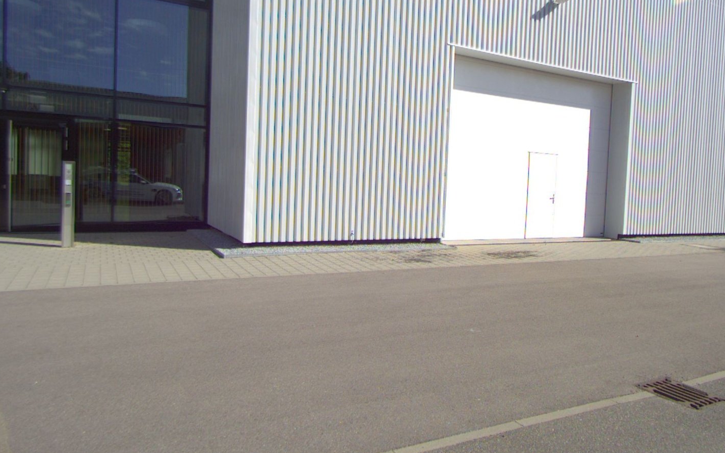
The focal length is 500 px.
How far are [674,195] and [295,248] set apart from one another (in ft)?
42.0

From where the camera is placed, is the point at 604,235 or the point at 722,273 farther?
the point at 604,235

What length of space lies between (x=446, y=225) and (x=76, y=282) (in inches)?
328

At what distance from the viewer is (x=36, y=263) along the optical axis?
7.30 metres

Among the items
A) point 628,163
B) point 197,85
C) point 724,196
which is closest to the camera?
point 197,85

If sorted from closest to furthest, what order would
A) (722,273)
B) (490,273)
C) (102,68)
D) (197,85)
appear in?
1. (490,273)
2. (722,273)
3. (102,68)
4. (197,85)

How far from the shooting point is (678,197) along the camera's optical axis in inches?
620

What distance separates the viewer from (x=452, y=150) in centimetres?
1228

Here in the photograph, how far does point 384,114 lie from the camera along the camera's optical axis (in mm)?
10545

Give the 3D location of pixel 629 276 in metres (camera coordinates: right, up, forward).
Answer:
(4.61, -0.83, 8.63)

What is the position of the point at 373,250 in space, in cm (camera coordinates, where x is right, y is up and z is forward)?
(21, -44, 950)

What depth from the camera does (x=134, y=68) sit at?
11.6m

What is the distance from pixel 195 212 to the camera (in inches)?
501

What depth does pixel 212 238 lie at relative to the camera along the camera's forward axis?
1016cm

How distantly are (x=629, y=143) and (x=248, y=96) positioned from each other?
36.7ft

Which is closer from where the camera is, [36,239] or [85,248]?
[85,248]

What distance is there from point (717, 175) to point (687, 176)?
1706 millimetres

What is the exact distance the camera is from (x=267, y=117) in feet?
30.8

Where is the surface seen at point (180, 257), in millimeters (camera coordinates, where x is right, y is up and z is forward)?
(-2966, -479, 8247)

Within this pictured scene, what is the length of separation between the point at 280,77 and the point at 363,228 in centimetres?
338

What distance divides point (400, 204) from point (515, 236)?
394cm

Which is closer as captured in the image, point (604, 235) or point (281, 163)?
point (281, 163)

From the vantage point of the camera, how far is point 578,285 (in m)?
7.78
